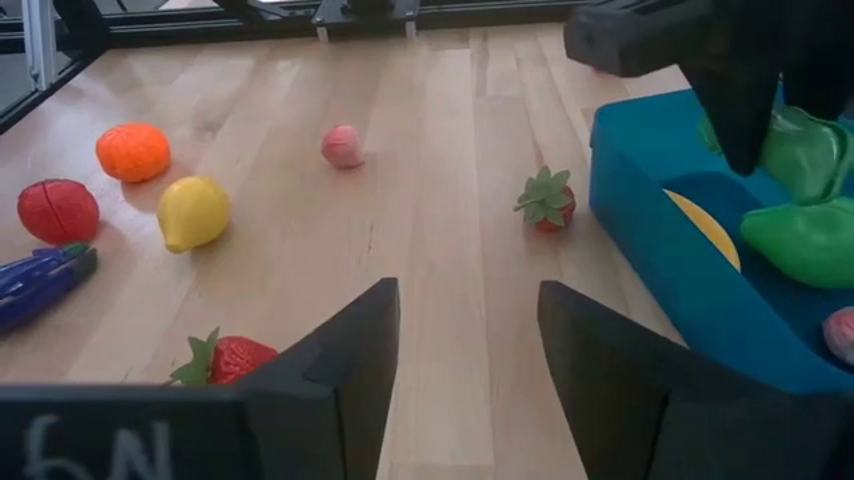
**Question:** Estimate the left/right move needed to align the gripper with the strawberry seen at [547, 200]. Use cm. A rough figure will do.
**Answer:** 7 right

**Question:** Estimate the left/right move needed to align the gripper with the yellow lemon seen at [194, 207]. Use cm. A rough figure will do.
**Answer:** 16 left

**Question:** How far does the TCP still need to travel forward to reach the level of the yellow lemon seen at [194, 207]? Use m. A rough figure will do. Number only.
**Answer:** 0.17

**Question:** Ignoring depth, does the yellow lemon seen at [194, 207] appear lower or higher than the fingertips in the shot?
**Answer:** higher

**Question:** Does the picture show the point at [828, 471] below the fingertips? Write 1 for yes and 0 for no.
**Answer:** 1

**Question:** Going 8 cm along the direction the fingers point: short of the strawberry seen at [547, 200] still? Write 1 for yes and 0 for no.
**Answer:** 1

